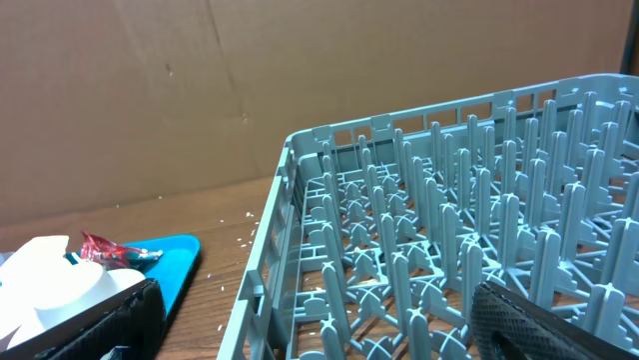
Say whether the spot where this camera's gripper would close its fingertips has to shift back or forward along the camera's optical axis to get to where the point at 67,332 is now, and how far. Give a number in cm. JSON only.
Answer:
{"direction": "back", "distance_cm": 3.2}

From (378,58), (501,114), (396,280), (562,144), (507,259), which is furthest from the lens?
(378,58)

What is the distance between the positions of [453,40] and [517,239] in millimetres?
358

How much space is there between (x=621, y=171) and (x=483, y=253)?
23.1cm

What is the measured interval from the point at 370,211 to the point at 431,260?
0.434ft

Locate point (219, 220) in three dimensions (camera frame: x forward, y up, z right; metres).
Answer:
(0.527, -0.068, -0.159)

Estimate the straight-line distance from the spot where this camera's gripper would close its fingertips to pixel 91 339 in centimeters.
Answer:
5.4

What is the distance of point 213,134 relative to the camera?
607mm

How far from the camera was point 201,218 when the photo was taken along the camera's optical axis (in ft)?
1.794

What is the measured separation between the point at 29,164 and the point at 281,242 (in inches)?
24.71

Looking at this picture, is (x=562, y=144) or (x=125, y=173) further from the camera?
(x=125, y=173)

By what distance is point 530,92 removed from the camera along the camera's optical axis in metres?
0.479

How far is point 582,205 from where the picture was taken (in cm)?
27.9

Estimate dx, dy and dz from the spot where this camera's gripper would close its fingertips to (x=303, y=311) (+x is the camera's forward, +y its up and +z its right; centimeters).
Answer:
(21.0, -9.0, -1.3)

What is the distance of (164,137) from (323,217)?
365mm

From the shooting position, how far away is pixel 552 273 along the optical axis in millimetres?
244

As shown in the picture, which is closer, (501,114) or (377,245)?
(377,245)

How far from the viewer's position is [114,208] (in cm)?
66.8

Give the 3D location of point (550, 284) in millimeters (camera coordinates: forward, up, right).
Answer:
(249, -82, 182)

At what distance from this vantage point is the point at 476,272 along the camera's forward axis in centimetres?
24.3

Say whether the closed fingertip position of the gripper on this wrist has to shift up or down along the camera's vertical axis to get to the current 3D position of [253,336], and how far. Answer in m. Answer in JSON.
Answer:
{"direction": "down", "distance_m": 0.068}

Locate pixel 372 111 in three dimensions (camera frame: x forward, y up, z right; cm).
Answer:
(58.7, 12.1, 10.2)

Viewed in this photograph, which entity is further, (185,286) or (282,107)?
(282,107)

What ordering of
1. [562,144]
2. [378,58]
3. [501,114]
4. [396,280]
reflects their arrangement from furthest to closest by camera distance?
[378,58] > [501,114] > [562,144] > [396,280]

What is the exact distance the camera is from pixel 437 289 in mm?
282

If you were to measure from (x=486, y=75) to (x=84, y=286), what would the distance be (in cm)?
63.4

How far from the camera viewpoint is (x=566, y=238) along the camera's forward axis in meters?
0.293
